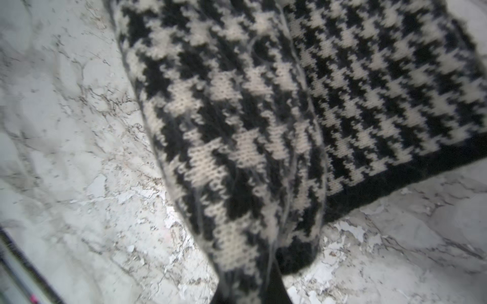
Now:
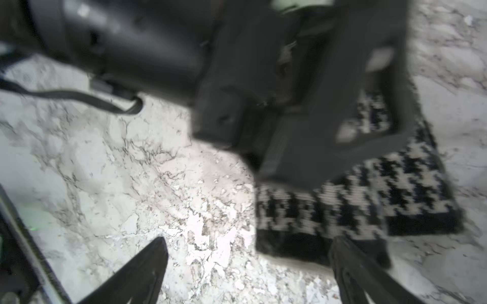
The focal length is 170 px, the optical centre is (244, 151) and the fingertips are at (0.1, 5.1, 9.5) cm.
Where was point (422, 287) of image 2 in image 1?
[428, 240]
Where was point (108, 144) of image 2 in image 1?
[61, 93]
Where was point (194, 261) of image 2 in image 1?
[174, 224]
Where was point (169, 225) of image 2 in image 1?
[143, 185]
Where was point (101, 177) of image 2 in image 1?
[57, 134]
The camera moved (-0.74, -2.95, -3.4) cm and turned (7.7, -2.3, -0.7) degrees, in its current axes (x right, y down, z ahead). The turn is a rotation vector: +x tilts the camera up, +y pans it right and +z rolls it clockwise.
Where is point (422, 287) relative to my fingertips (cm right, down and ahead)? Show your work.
Match in image 1: (428, 240)
Lens distortion: small
With the camera's turn undone = (428, 240) rotated by (-7.7, 2.3, 0.7) degrees = (460, 280)
Shift in x = 460 − 422 = 38 px
Pixels from centre = 460 − 244 = 216 px
Depth = (focal length × move right − pixels from centre × move ahead) / shift = (170 × (-0.74) − 216 × (-3.4)) / 38 = (-125.8 − (-734.4)) / 38 = 608.6 / 38 = 16.0 cm
Right of the camera ≈ 16.8 cm
Down from the camera ≈ 12.0 cm
From the fingertips = (right, down, depth) − fingertips = (16.8, 12.0, 16.0) − (0.1, 5.1, 9.5) = (16.7, 6.9, 6.5) cm
Between the fingers? no
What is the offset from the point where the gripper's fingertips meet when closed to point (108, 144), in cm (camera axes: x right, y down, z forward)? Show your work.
Match in image 1: (61, 93)
Lens distortion: small, but non-square pixels can throw off triangulation
Depth ≈ 25.3 cm
Right of the camera ≈ -20.3 cm
Down from the camera ≈ -0.9 cm
From the fingertips = (right, down, depth) − fingertips = (-20.3, -0.9, 25.3) − (0.1, 5.1, 9.5) = (-20.4, -6.0, 15.8) cm
Between the fingers? no
